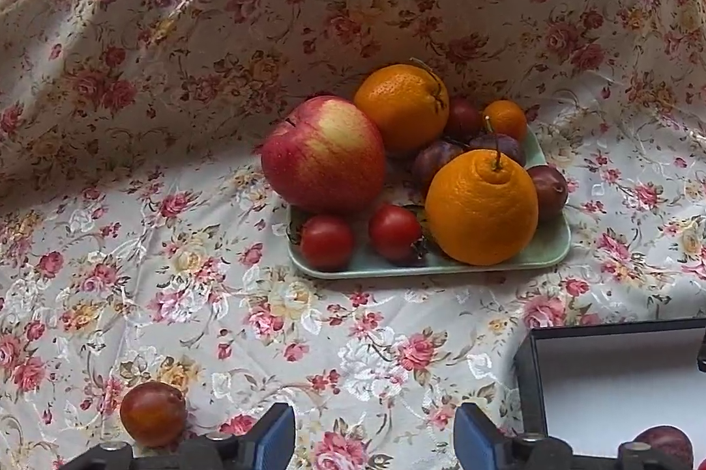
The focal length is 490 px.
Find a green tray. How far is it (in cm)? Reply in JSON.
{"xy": [557, 241], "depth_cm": 31.0}
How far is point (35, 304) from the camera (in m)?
0.294
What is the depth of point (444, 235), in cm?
27.9
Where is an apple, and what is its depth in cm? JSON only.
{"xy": [323, 153], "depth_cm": 26.5}
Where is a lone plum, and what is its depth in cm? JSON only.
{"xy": [152, 414], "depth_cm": 23.3}
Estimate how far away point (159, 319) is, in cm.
29.0
